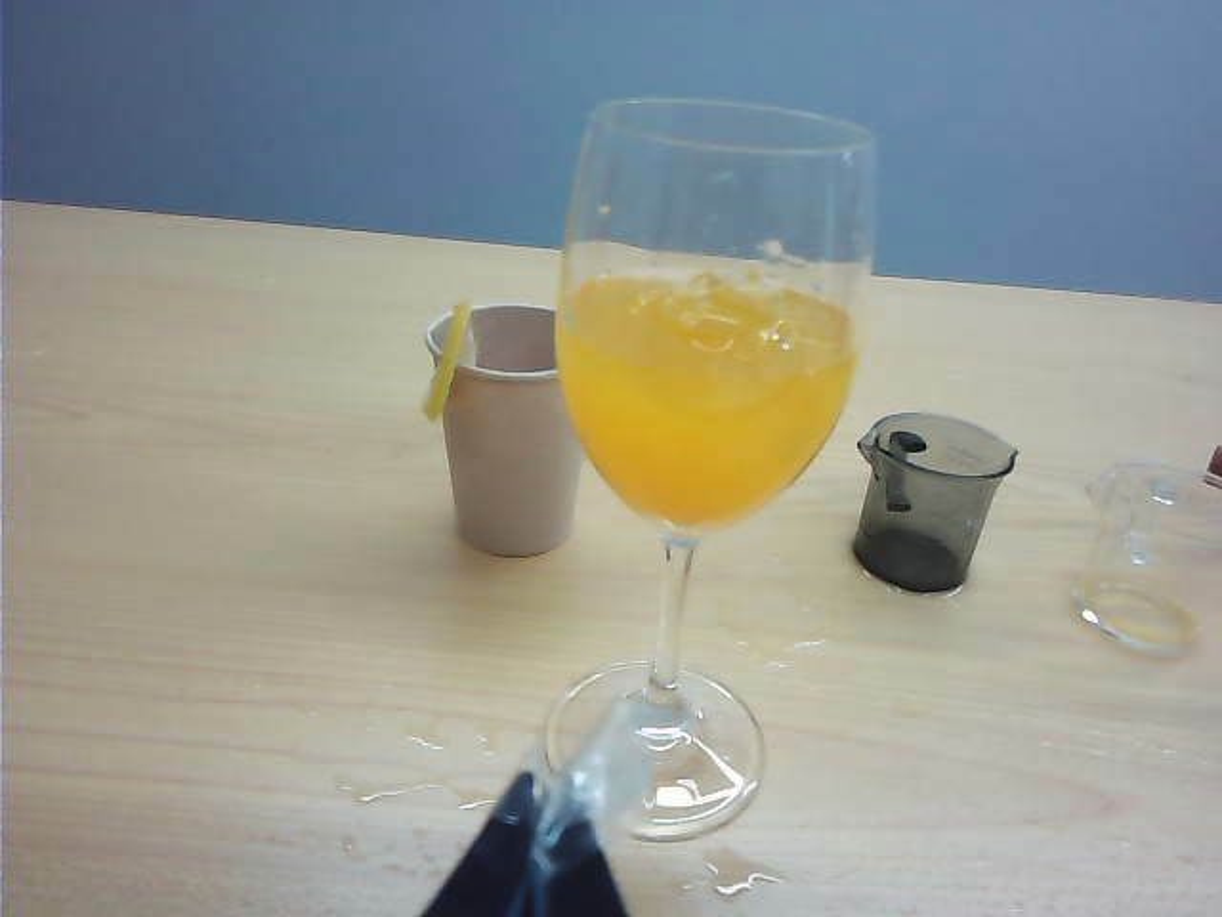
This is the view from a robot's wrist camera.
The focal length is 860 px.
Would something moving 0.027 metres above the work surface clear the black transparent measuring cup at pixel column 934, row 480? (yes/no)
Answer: No.
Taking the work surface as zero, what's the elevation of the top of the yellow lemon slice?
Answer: About 0.108 metres.
